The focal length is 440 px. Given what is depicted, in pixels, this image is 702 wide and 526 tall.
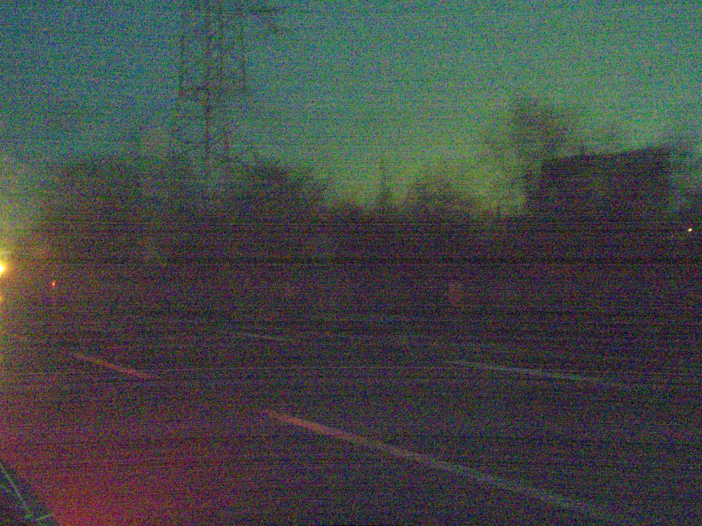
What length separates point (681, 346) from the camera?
640 inches

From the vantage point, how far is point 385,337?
2276 cm

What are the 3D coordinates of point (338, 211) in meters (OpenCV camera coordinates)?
(-0.69, -2.93, 25.71)

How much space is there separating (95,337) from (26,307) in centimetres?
1515

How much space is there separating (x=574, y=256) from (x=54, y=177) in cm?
6932

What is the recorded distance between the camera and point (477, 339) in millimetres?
20009

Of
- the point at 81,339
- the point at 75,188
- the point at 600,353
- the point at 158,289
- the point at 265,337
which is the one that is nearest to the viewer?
the point at 81,339

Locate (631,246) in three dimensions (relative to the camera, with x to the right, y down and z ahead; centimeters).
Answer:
(1086, -63, 1681)

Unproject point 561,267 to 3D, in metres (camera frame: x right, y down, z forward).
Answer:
(8.80, 0.17, 18.17)

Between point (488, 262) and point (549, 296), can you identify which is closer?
point (549, 296)

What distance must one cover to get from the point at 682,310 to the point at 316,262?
1731cm

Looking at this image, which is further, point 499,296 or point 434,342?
point 434,342

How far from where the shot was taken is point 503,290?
18.4 meters

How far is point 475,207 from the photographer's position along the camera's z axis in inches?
828

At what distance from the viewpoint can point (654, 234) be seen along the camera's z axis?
16305 millimetres

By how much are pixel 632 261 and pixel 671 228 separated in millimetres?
1735

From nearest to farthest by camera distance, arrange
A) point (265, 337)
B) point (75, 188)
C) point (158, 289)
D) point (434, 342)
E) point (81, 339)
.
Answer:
point (81, 339), point (434, 342), point (265, 337), point (158, 289), point (75, 188)

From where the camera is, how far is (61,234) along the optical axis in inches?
1923

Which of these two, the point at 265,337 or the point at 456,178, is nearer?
the point at 456,178

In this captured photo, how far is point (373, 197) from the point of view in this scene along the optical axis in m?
26.0

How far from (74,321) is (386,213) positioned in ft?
49.8

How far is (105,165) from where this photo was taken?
261 ft

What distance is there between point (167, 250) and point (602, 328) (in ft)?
101
